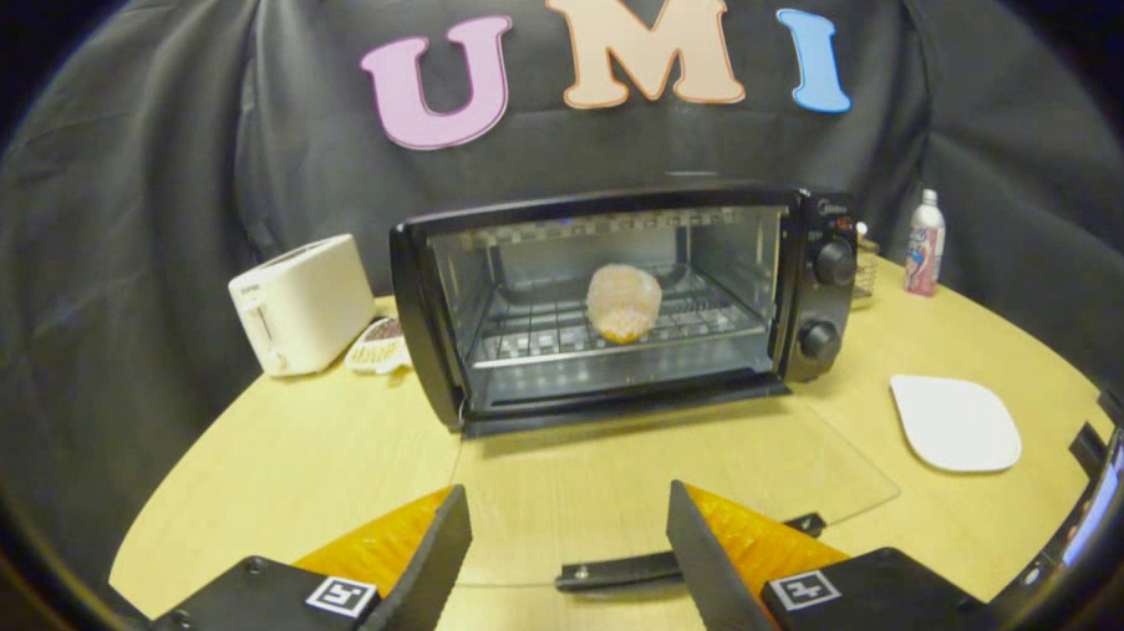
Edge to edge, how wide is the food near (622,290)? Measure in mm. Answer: 55 millimeters
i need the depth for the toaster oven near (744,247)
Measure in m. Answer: 0.336 meters
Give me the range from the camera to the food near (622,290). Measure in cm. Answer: 29.5 centimeters
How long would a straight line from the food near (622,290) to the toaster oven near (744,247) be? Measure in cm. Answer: 13.7 centimeters
